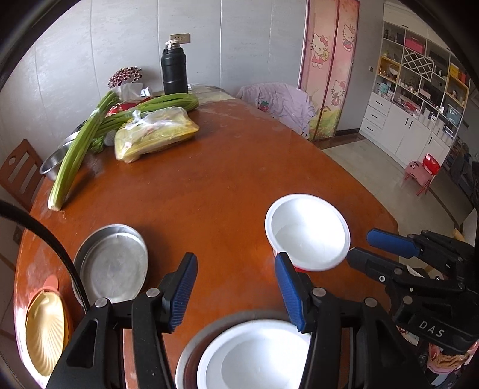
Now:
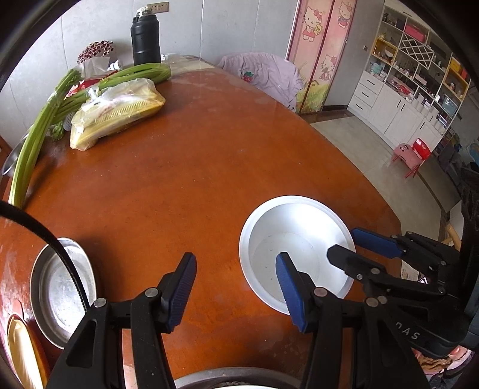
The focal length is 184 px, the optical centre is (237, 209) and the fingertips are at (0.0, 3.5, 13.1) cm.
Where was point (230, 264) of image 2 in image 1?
[256, 246]
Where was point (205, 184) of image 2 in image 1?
[236, 191]
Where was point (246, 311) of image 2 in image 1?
[268, 280]
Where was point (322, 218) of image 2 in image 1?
[326, 211]
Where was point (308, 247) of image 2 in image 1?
[316, 237]
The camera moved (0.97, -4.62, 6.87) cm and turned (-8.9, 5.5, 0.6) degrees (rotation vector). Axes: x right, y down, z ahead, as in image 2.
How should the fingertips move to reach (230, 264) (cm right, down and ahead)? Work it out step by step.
In image 1: (256, 246)
Lens distortion: small
With the camera's turn undone = (256, 246) rotated by (8.9, -5.5, -0.6) degrees = (238, 217)
Disparity in y = 217 − 264 = -47 px
Pixels from centre = 217 − 209 = 8 px
Depth = (focal length × move down − pixels from centre × move ahead) ÷ disparity = (184 × (-4.62) − 8 × 6.87) ÷ (-47) = (-850.08 − 54.96) ÷ (-47) = -905.04 ÷ (-47) = 19.3 cm
Right of the camera ≈ -0.8 cm
Down from the camera ≈ 6.0 cm
Offset = (right, down, depth) − fingertips = (-0.8, 6.0, 19.3) − (0.0, 3.5, 13.1) = (-0.8, 2.5, 6.2) cm
Between the fingers? no
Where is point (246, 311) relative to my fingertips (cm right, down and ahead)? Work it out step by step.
In image 1: (268, 280)
Lens distortion: too large to triangulate
Estimated depth ≈ 15.9 cm
Right of the camera ≈ 0.8 cm
Down from the camera ≈ 10.0 cm
Offset = (right, down, depth) − fingertips = (0.8, 10.0, 15.9) − (0.0, 3.5, 13.1) = (0.8, 6.5, 2.8) cm
Between the fingers? no
